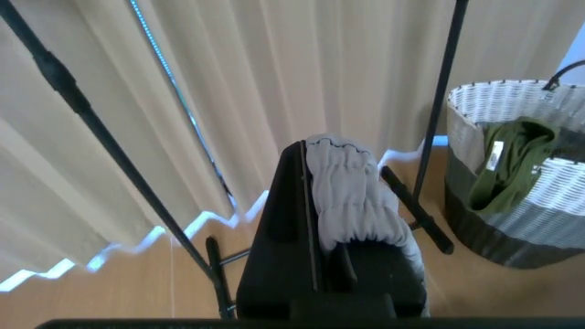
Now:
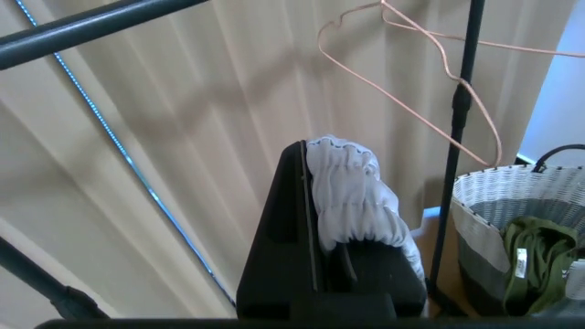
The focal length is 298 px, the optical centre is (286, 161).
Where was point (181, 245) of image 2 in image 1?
[174, 99]
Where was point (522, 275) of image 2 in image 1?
[492, 168]
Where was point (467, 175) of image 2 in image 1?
[471, 85]
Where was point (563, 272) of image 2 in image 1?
[534, 168]
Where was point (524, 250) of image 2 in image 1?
[501, 143]
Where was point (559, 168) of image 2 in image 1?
[573, 87]
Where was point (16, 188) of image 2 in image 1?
out of view
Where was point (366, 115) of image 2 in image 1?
[375, 0]
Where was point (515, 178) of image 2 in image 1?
[524, 97]
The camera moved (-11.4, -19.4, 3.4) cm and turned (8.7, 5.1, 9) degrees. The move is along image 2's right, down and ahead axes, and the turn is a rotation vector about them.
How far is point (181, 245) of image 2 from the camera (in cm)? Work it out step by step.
In image 1: (174, 99)
Lens distortion: small
Corrected for the turn = (174, 99) rotated by (-8.7, -5.1, -9) degrees = (140, 164)
Shift in y = 164 - 245 = -81 px
Pixels from centre = 164 - 161 = 3 px
Depth = (focal length * move down - pixels from centre * move ahead) / shift = (298 * (-19.4) - 3 * 3.4) / (-81) = (-5781.2 - 10.2) / (-81) = -5791.4 / (-81) = 71.5 cm
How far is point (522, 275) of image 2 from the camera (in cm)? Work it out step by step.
In image 1: (492, 168)
Lens distortion: too large to triangulate
Depth by eye ≈ 61.3 cm
